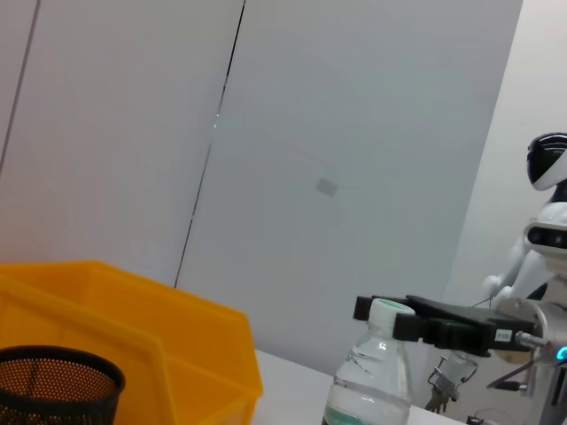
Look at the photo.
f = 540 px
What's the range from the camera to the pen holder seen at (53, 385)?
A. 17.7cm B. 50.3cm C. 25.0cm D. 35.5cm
D

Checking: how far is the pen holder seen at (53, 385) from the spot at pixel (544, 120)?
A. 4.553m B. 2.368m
B

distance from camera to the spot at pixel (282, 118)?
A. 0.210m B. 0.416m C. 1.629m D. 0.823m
D

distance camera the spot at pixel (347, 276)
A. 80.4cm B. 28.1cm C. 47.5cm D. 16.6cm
A

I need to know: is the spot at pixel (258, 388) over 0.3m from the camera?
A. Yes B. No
A

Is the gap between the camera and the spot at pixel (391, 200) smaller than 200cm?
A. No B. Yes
B

